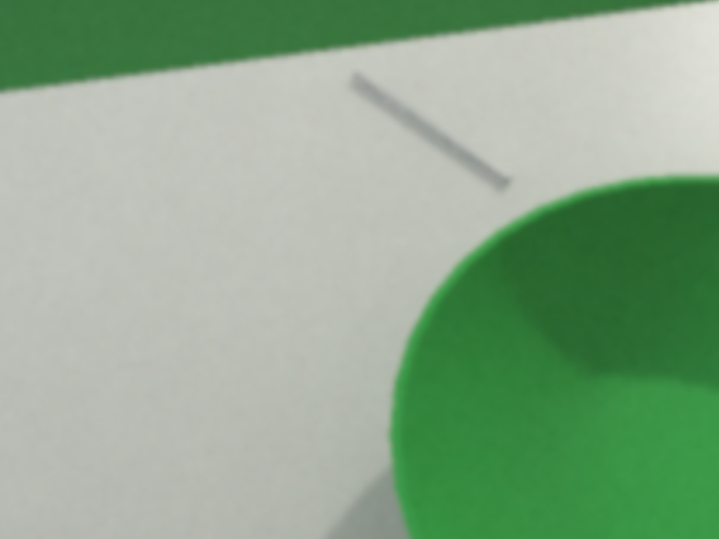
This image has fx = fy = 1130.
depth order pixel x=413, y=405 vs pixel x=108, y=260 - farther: pixel x=108, y=260
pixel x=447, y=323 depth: 0.337m
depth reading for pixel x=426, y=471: 0.312m
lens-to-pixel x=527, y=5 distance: 1.770m
